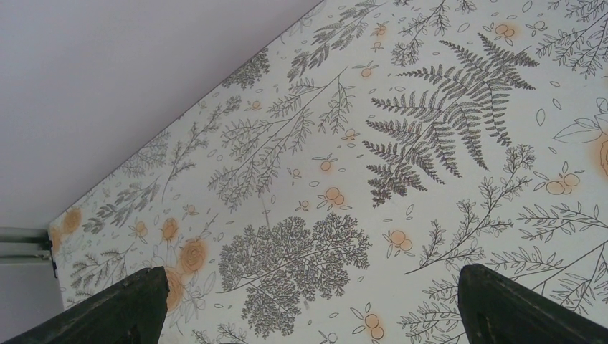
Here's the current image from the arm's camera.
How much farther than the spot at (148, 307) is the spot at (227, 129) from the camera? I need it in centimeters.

21.8 cm

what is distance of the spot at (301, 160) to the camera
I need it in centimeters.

26.7 cm

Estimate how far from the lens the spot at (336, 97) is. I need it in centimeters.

27.0 cm

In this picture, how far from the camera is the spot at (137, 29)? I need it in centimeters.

25.5 cm

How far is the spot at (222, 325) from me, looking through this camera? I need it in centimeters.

25.3 cm

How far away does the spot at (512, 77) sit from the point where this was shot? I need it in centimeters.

22.4 cm

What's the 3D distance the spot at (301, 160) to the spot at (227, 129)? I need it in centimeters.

8.7 cm

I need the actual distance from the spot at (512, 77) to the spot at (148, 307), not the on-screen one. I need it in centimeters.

26.2 cm

